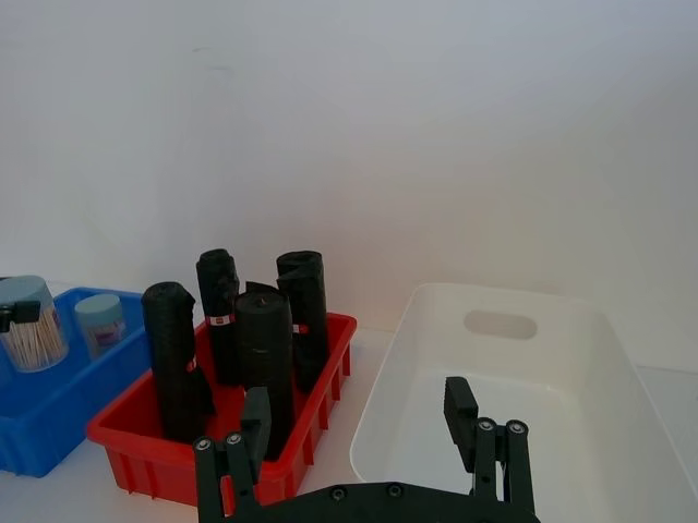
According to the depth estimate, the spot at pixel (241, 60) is 52.9cm from the camera.
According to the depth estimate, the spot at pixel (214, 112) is 56.5cm from the camera.
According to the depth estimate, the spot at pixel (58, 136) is 64.5cm from the camera.
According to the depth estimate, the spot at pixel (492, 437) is 13.5cm from the camera.
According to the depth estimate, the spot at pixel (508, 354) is 48.9cm from the camera.
